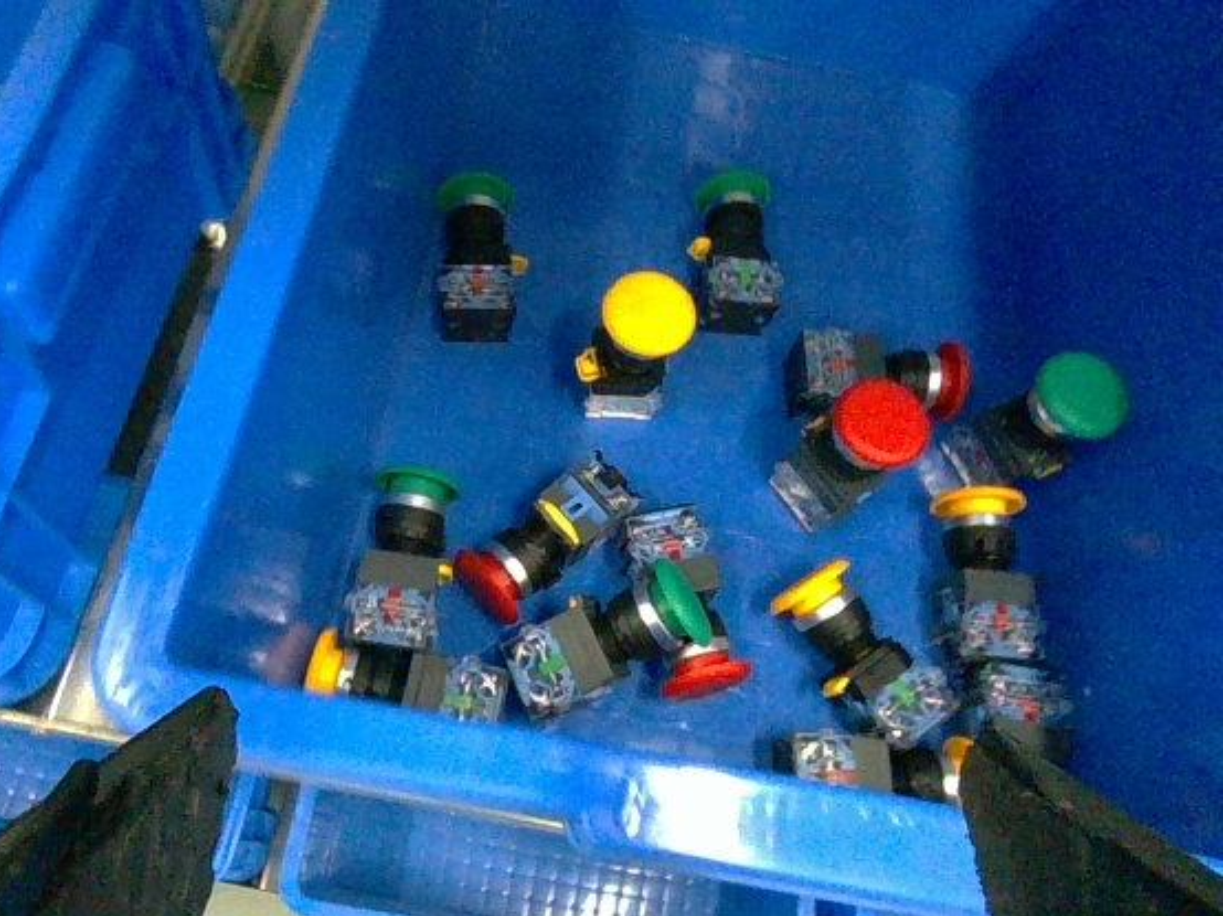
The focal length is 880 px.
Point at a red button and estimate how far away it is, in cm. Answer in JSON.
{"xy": [881, 429], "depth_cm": 34.3}
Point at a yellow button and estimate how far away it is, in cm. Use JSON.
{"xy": [645, 314], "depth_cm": 35.3}
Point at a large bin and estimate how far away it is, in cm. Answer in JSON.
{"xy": [23, 160], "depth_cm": 26.1}
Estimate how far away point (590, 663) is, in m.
0.34
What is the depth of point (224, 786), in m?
0.09
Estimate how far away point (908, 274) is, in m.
0.46
